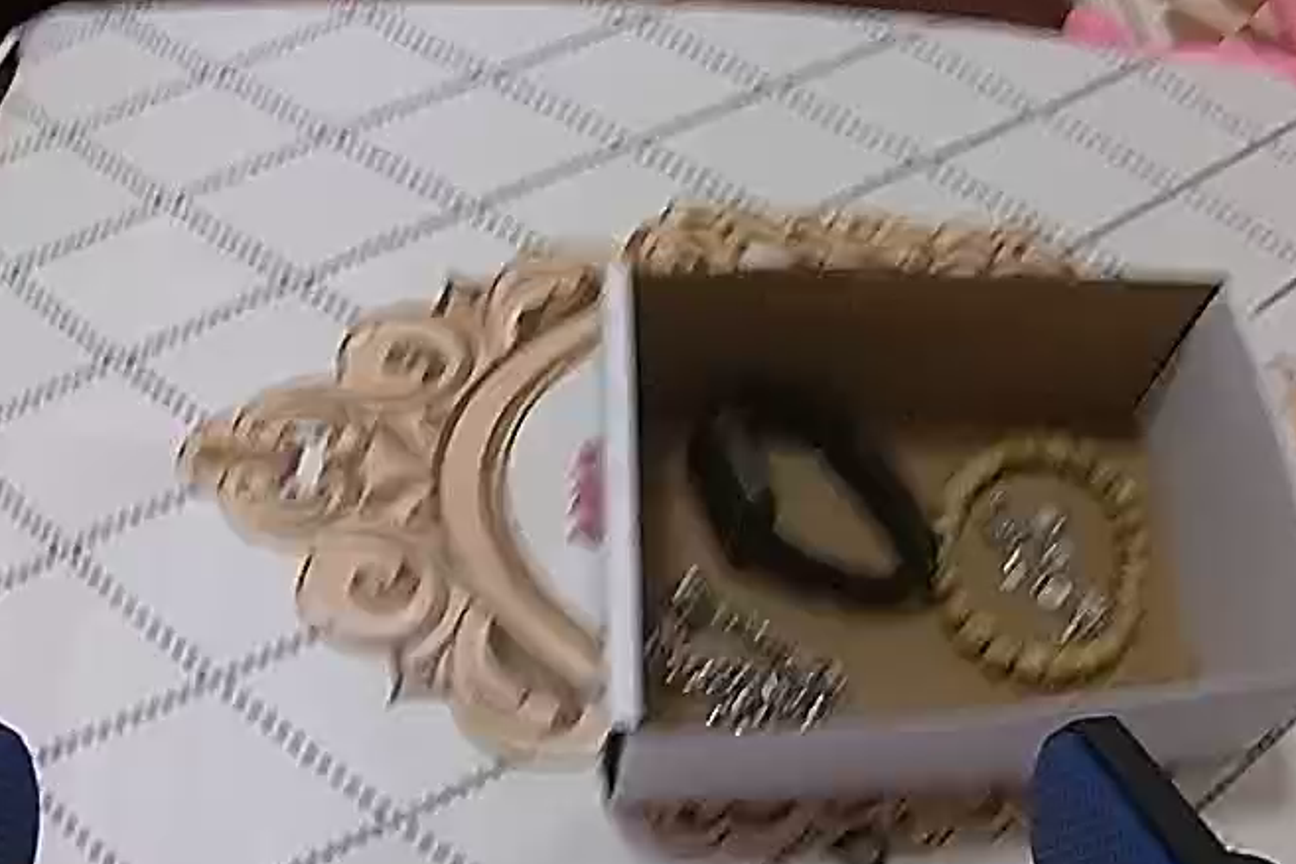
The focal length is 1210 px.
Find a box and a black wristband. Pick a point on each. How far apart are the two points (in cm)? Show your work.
Box: pixel (1147, 371), depth ≈ 33.6 cm
Black wristband: pixel (740, 425), depth ≈ 35.1 cm
Difference across the image ≈ 12.8 cm
Depth difference = 35.1 - 33.6 = 1.5 cm
Total distance = √(difference across the image² + depth difference²) = √(12.8² + 1.5²) = 12.9 cm
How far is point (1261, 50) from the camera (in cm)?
79.7
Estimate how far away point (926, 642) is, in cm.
31.9
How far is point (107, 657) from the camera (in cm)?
32.2
